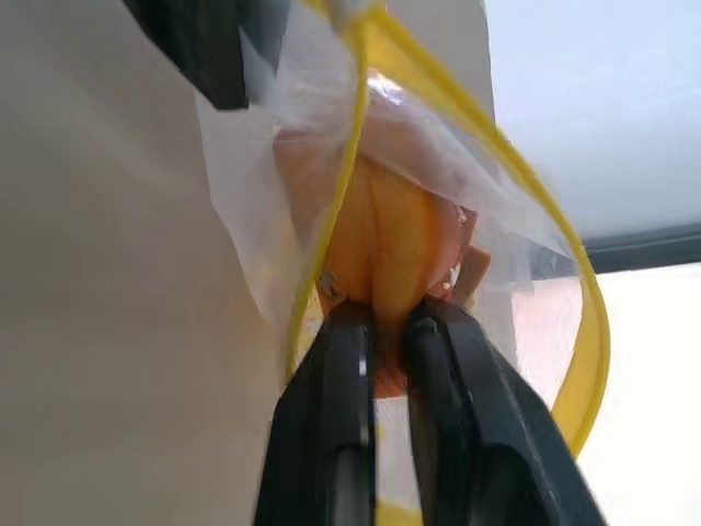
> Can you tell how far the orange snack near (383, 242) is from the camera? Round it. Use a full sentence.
Looking through the camera, the orange snack near (383, 242) is about 3 inches away.
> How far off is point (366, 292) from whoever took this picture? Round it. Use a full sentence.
Point (366, 292) is at a depth of 3 inches.
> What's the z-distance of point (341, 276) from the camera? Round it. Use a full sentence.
The camera is separated from point (341, 276) by 3 inches.
